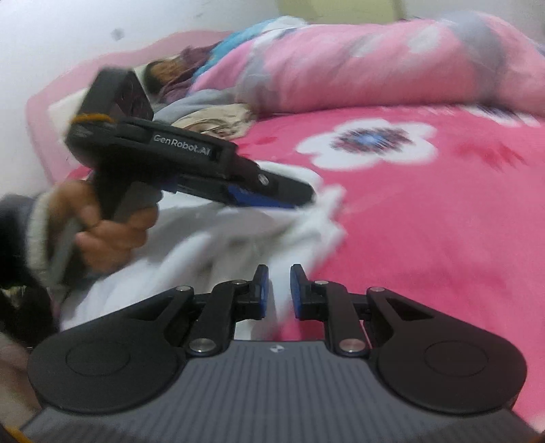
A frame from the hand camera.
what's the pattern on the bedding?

It has white flower shapes on a pink background.

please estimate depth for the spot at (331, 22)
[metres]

1.773 metres.

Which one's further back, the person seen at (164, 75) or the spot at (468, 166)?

The person seen at (164, 75).

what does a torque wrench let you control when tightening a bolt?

How much torque is applied

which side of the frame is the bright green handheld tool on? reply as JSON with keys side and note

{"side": "left", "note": "the handheld tool is black, not green"}

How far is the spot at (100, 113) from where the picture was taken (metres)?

0.131 metres.

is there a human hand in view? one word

Yes

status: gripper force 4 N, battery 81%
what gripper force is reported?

4 N

